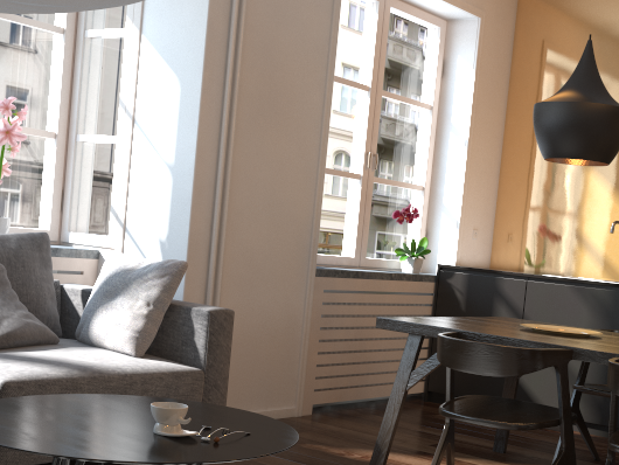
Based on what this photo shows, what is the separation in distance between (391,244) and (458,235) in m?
46.6

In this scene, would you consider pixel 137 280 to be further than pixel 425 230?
No

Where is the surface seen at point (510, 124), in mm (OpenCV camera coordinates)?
(1380, -738, 7063)

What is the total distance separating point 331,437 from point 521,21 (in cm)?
343

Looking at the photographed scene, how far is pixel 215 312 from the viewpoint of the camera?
14.0 feet

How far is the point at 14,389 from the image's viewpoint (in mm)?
3549

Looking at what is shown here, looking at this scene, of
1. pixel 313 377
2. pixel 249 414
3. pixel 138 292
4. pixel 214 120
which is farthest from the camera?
pixel 313 377

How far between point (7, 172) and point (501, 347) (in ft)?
8.73

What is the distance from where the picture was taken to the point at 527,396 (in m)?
6.07

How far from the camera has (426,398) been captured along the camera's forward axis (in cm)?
653

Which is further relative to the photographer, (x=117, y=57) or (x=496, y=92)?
(x=117, y=57)

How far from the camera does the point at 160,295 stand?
4.30 metres

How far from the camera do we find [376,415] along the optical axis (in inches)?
231

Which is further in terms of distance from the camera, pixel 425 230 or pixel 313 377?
pixel 425 230

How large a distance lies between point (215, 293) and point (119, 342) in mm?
881

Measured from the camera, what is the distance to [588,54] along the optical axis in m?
4.35

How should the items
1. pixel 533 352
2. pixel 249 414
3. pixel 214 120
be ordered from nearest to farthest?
1. pixel 249 414
2. pixel 533 352
3. pixel 214 120

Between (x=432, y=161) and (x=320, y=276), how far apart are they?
1.60m

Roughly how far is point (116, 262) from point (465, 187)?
9.55ft

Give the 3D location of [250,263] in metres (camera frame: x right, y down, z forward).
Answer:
(-0.29, 0.16, 5.24)

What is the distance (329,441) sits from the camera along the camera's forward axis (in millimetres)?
4994

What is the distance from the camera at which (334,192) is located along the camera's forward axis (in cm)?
5142

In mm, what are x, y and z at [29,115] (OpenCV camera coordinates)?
(-13719, -5713, 52630)
